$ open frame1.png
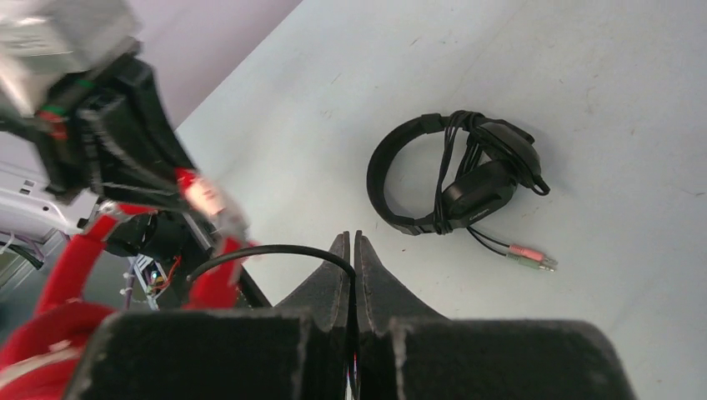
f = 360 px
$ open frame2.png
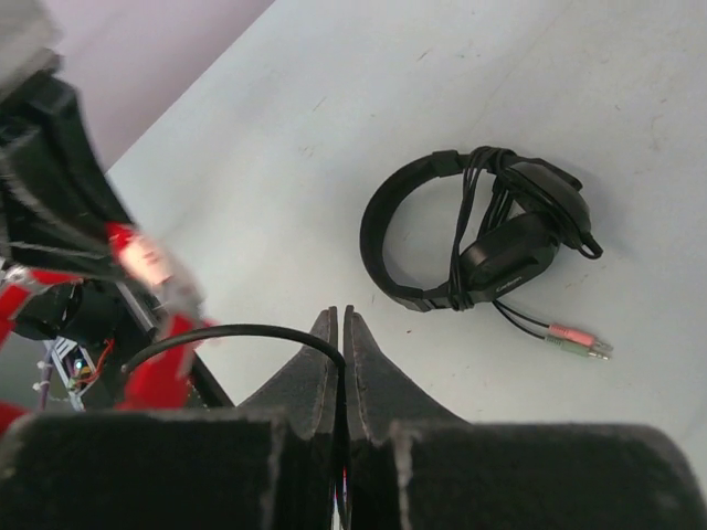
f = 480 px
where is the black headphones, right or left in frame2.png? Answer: right
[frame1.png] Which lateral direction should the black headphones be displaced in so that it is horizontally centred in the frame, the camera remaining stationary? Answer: left
